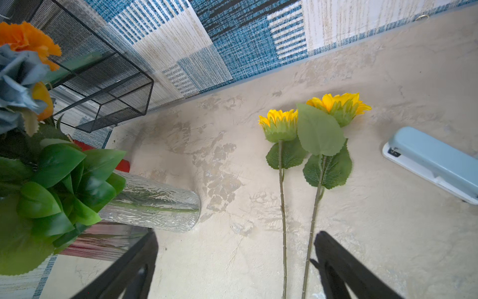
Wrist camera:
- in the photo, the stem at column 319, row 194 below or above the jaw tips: above
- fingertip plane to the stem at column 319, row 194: 14.9 cm
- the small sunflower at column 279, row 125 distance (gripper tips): 23.0 cm
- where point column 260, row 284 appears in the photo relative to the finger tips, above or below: below
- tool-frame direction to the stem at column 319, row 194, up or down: down
